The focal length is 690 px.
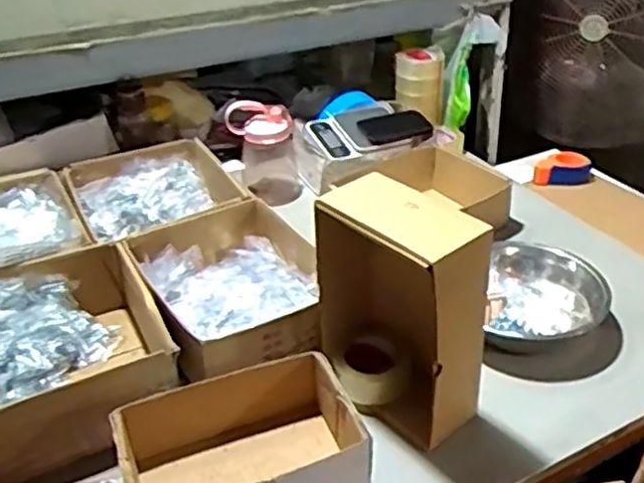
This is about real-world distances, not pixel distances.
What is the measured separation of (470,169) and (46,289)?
2.879 ft

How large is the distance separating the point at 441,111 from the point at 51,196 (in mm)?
930

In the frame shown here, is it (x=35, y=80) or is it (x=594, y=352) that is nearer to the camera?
(x=594, y=352)

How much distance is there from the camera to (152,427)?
86.6 cm

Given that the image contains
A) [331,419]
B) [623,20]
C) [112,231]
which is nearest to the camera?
[331,419]

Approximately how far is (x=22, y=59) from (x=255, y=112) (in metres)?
0.478

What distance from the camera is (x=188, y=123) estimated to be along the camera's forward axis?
1756 millimetres

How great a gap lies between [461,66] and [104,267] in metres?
1.033

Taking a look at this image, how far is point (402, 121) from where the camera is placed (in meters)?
1.590

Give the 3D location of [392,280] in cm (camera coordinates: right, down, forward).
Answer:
(9.9, 5.6, 97.6)

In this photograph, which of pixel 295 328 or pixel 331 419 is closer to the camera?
pixel 331 419

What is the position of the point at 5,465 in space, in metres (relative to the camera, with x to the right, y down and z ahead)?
(-0.396, 0.281, 0.894)

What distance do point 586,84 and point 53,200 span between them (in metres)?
1.445

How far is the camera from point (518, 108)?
213.5 centimetres

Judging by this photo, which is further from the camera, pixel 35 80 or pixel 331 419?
pixel 35 80

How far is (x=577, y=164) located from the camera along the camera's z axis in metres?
1.681

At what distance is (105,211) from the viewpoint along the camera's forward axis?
1483mm

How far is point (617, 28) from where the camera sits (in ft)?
6.013

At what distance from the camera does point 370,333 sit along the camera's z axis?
1.006 meters

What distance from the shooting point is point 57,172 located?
1.441 metres

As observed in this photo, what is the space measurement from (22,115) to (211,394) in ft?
3.303

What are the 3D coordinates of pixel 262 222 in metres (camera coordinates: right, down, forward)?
(-0.106, -0.035, 1.269)

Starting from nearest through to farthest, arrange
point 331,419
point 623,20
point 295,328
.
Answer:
point 331,419 → point 295,328 → point 623,20
